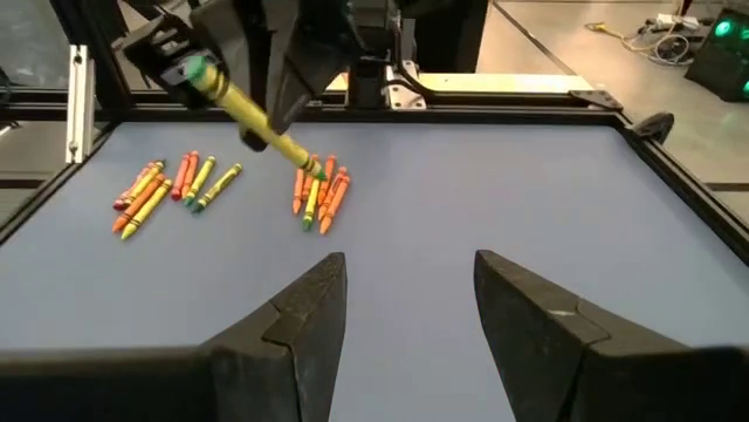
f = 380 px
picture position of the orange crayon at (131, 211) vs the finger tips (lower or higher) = higher
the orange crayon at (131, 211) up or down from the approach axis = down
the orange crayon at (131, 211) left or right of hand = left
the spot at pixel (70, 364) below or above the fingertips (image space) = below
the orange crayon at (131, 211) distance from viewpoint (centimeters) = 39.3
